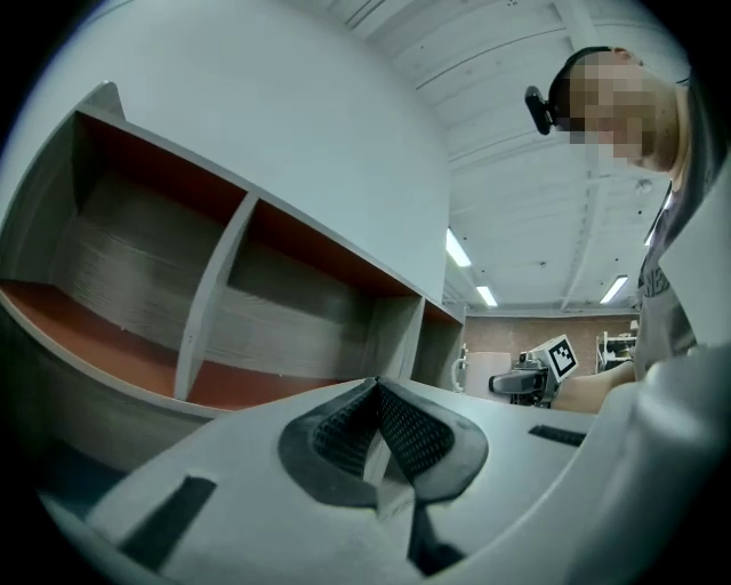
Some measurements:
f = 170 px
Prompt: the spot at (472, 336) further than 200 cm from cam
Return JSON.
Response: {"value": true}

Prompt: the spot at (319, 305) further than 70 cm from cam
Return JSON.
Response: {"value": false}

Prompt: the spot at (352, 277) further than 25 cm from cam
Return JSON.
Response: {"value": true}

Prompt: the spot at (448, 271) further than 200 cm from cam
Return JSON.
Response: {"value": true}

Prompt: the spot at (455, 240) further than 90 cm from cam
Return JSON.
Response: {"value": true}

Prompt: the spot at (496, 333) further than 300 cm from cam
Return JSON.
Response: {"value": true}

